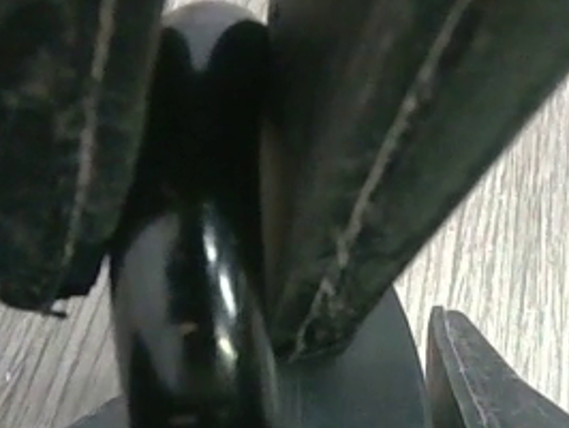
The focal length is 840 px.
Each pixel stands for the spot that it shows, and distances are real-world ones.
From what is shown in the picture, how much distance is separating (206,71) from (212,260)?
0.044 ft

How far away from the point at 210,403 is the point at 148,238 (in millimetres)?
11

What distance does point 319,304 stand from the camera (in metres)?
0.058

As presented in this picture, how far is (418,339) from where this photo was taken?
0.167m

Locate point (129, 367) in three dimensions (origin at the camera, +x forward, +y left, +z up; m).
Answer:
(0.053, 0.010, -0.010)

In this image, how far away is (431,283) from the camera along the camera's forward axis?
0.574 ft

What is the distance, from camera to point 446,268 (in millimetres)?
178

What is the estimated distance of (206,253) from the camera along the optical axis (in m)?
0.054

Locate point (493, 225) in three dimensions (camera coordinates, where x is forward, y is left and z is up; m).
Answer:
(0.186, -0.047, -0.003)

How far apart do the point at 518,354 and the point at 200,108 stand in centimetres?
13.2

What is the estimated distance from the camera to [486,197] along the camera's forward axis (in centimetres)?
19.0

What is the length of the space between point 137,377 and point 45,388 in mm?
102

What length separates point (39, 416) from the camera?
0.474 feet

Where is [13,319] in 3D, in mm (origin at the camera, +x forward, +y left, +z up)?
(152, 48, -19)

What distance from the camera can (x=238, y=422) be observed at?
5.2cm

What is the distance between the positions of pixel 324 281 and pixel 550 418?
0.049 metres

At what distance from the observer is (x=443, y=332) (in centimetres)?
12.6
